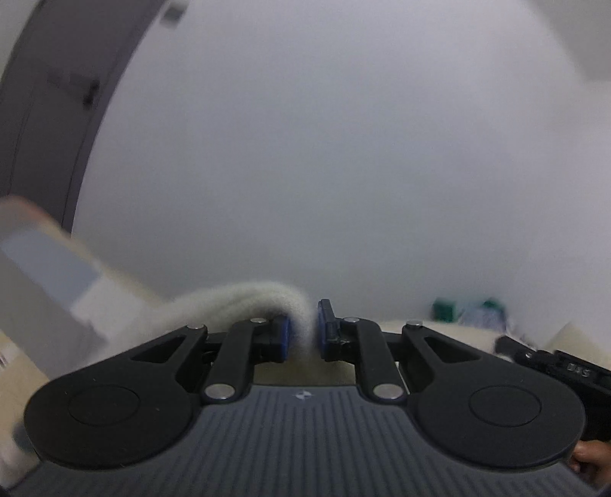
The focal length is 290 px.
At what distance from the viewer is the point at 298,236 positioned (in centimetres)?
100.1

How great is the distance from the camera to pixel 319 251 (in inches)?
40.35

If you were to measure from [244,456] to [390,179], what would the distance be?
3.315ft

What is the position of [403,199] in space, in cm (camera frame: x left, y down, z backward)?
(-35.5, -16.2, -99.1)

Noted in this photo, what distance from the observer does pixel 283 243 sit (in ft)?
3.288

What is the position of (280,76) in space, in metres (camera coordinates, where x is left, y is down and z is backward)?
(0.088, -0.555, -0.822)

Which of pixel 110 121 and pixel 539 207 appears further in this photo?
pixel 539 207

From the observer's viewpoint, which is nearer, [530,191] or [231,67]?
[231,67]

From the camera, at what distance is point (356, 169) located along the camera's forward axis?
0.945m

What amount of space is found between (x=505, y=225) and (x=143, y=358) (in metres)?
1.368

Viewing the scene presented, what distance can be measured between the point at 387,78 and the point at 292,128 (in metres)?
0.388

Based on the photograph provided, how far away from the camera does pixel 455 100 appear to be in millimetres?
881

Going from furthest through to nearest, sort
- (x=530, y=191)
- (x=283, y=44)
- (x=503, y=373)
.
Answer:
(x=530, y=191) > (x=283, y=44) > (x=503, y=373)

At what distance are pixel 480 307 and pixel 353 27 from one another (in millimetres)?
1261

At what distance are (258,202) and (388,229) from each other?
47.8 centimetres

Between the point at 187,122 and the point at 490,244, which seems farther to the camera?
the point at 490,244

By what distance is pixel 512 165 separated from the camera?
96.8 cm

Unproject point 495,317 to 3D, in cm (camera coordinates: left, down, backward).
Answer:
(-84.9, 33.0, -104.7)

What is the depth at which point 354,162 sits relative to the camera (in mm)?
937

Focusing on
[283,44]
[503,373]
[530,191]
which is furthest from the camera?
[530,191]

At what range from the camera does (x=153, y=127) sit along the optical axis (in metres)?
0.829

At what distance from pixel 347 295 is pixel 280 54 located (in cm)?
92.1

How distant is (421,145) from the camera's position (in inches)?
36.74
